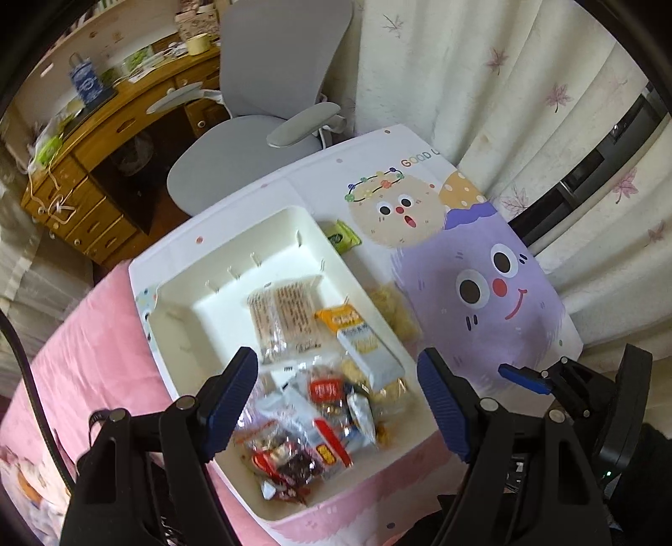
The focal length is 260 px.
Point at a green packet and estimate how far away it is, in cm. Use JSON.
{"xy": [339, 234], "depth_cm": 38.3}
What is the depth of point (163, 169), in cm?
119.9
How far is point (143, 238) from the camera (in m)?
1.106
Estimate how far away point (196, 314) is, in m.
0.346
